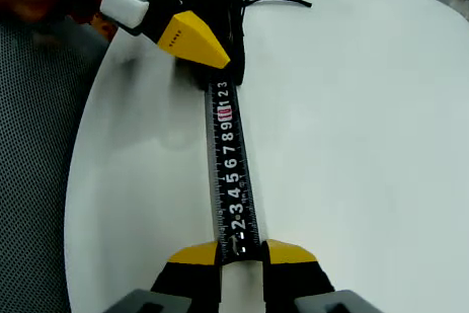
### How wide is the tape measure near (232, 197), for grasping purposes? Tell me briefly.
Side to side, the width of the tape measure near (232, 197) is about 2.4 centimeters.

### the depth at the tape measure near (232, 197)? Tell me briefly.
The distance between the lens and the tape measure near (232, 197) is 12.5 centimeters.

